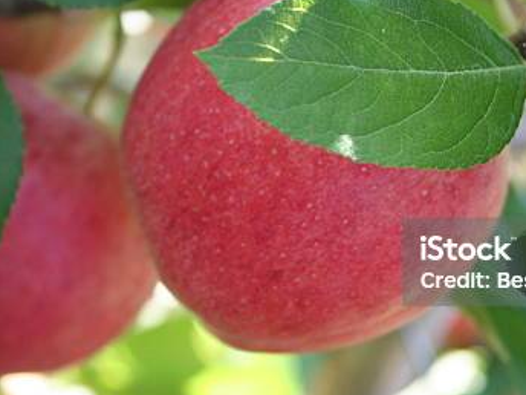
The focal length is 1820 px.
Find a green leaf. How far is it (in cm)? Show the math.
Location: (376, 75)
Opposite edges: (199, 54), (523, 100)
Size in the image = √((523 - 199)² + (100 - 54)²) = 327 px
Real size ≈ 5.9 cm
Depth = focal length × real size / size in the image = 1820 × 5.9 / 327 = 32.8 cm
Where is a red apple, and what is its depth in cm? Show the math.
Location: (274, 189)
Opposite edges: (188, 11), (350, 342)
Size in the image = √((350 - 188)² + (342 - 11)²) = 369 px
Real size ≈ 7.6 cm
Depth = focal length × real size / size in the image = 1820 × 7.6 / 369 = 37.5 cm
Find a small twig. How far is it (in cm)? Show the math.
Location: (107, 66)
Opposite edges: (87, 115), (121, 19)
Size in the image = √((121 - 87)² + (115 - 19)²) = 102 px
Real size ≈ 2.8 cm
Depth = focal length × real size / size in the image = 1820 × 2.8 / 102 = 50.0 cm
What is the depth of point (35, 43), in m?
0.508
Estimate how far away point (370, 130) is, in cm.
32.6
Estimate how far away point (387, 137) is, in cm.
32.7
